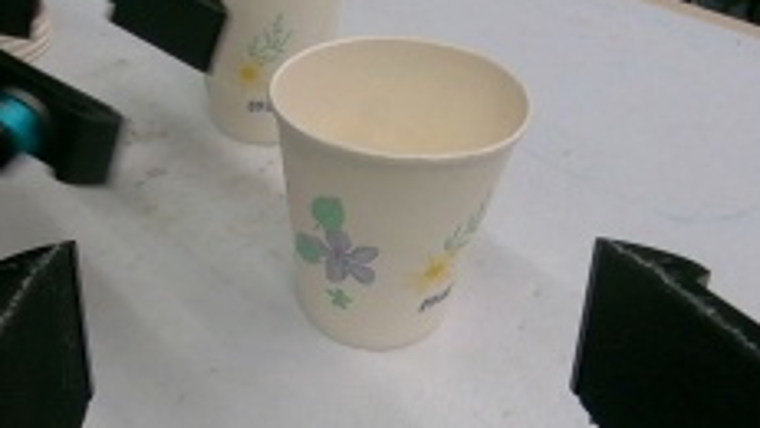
Guess how far the cup @ 399,107 is from the lens.
roughly 23.3 cm

Teleop here, how wide is the cup @ 399,107 so I can set the jaws?
roughly 5.8 cm

Looking at this picture, how long is the cup @ 399,107?
roughly 9.5 cm

